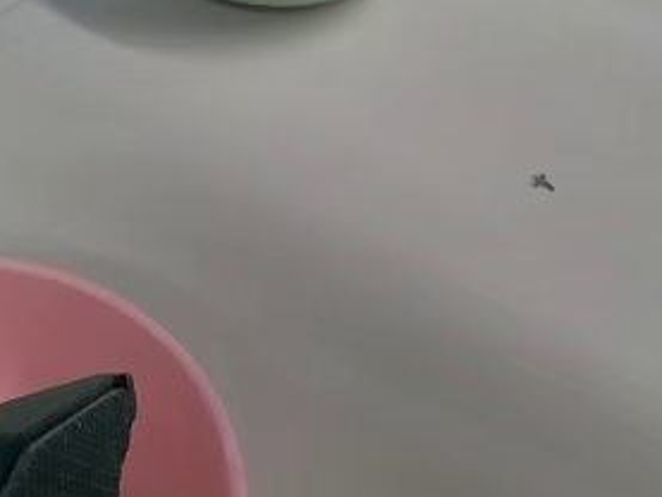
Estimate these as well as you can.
Is the point at (560, 266) nearer the camera than the point at (517, 48), or is it the reverse? Answer: The point at (560, 266)
is the point at (483, 32) further away than 64 centimetres from cam Answer: No
Tell me the distance from the viewpoint to the point at (529, 51). Answer: 38.0 centimetres
